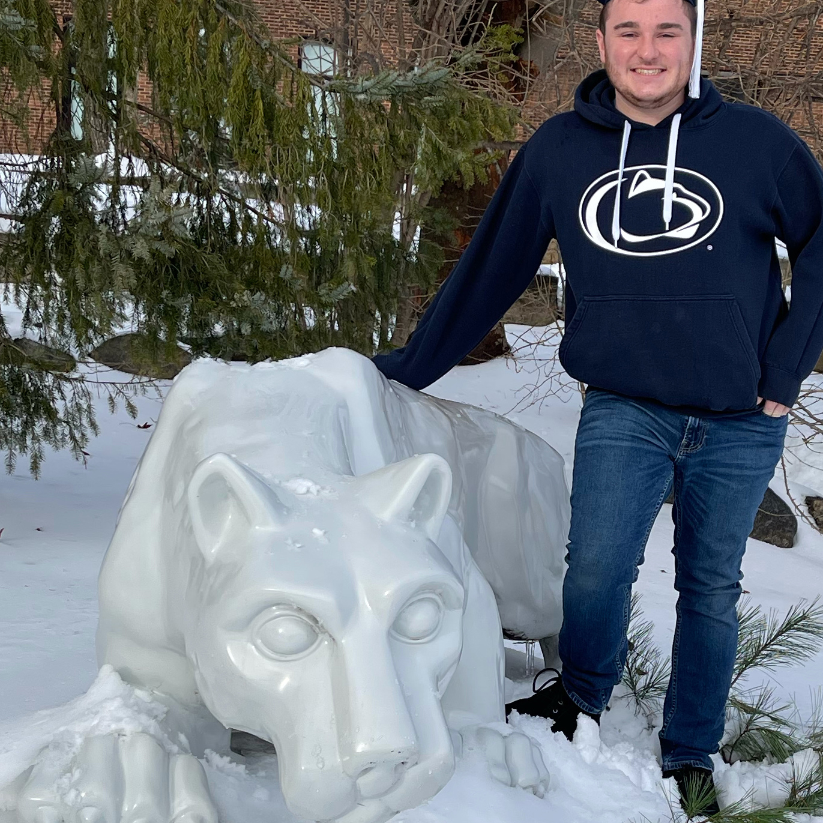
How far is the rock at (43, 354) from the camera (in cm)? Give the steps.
Edges: (10, 343), (76, 366)
Physical span: about 32.2 cm
Apparent span = sqrt((76 - 10)^2 + (366 - 343)^2) = 70 px
Focal length: about 1100 px
Distance from the camera = focal length * physical span / apparent span = 1100 * 32.2 / 70 = 506.0 cm
